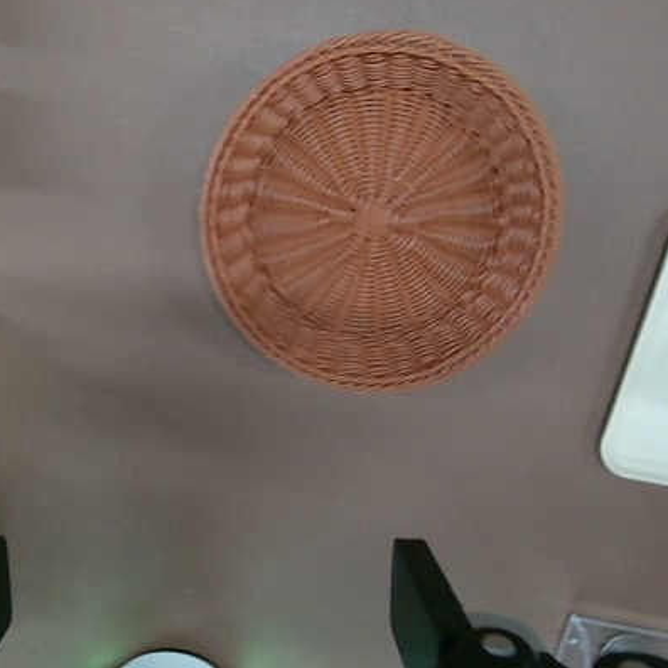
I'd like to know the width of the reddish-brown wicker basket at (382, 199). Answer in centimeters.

Just about 29.0 centimeters.

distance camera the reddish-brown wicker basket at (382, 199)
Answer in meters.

Looks like 0.573 meters.

